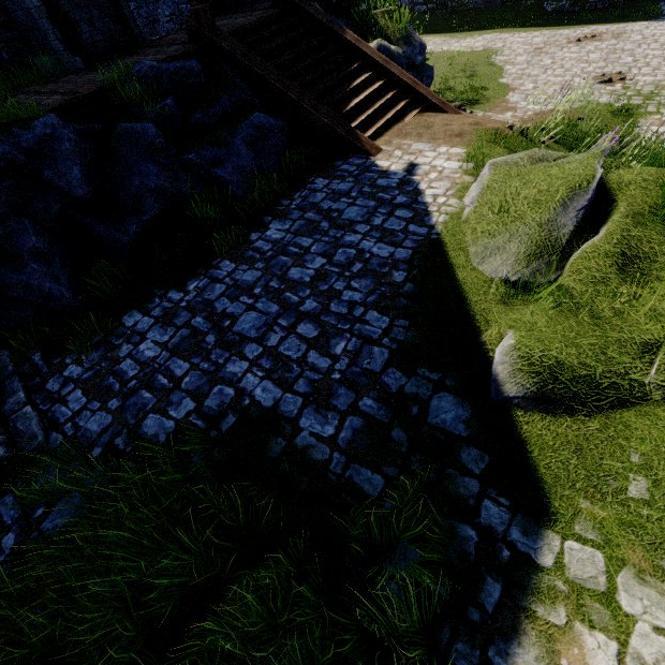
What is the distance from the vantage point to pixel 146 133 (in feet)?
18.5

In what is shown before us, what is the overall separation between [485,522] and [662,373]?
2145 mm

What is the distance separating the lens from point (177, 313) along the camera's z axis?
5061 mm

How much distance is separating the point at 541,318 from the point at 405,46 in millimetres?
10041

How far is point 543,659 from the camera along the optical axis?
2171 mm

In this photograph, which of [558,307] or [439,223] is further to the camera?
[439,223]

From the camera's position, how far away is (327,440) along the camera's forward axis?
342 centimetres

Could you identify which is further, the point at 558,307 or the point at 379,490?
the point at 558,307

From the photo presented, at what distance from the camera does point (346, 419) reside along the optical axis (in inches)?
139

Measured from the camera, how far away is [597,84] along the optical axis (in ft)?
40.3

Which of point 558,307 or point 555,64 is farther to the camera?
point 555,64

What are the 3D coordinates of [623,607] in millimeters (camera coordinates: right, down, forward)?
(1926, 1822, 2243)

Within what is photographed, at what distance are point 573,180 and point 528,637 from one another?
4916 millimetres

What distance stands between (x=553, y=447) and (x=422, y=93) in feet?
29.7

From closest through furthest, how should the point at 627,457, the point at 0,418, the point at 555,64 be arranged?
the point at 627,457, the point at 0,418, the point at 555,64

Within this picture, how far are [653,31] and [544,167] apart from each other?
17618 millimetres

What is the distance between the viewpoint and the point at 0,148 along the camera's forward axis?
14.5 feet

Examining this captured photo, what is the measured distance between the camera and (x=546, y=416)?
316cm

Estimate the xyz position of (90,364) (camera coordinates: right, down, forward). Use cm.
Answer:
(-331, 43, 470)

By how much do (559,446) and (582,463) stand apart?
20 cm

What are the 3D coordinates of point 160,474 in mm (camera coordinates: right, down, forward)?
(-1597, 1319, 3169)

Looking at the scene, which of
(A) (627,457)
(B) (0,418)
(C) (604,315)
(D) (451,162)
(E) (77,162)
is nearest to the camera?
(A) (627,457)

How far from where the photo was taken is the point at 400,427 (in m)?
3.39
